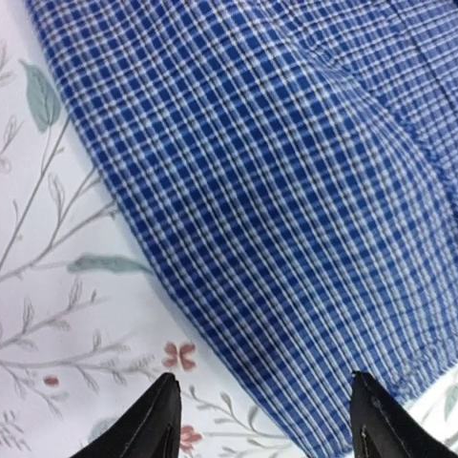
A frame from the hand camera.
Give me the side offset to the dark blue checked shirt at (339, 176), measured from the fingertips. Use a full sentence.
The left-right offset of the dark blue checked shirt at (339, 176) with respect to the end effector is 2.6 cm right.
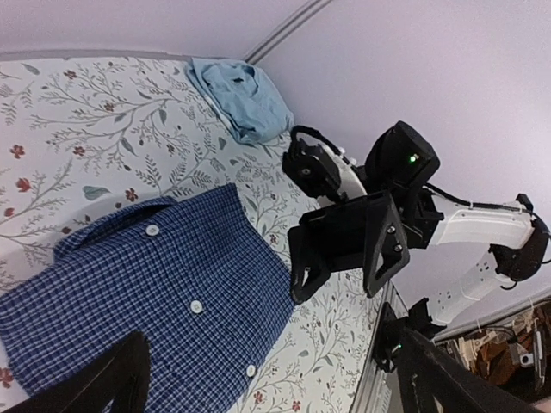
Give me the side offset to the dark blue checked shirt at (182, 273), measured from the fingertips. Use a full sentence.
The left-right offset of the dark blue checked shirt at (182, 273) with respect to the end effector is 8.9 cm left.
